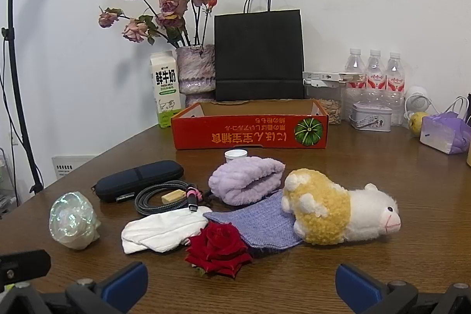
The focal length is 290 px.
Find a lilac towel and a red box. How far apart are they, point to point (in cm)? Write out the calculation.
Lilac towel: pixel (242, 181), depth ≈ 35.5 cm
Red box: pixel (264, 123), depth ≈ 56.4 cm
Gap across the image ≈ 13.4 cm
Depth gap = 56.4 - 35.5 = 20.9 cm
Straight-line distance = sqrt(gap across the image^2 + depth gap^2) = sqrt(13.4^2 + 20.9^2) = 24.8 cm
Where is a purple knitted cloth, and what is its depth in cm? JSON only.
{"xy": [264, 227], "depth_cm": 32.7}
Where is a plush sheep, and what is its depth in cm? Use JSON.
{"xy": [331, 214], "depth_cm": 26.0}
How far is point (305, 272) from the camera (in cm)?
25.9
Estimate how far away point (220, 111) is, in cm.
78.7
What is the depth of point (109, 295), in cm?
9.4
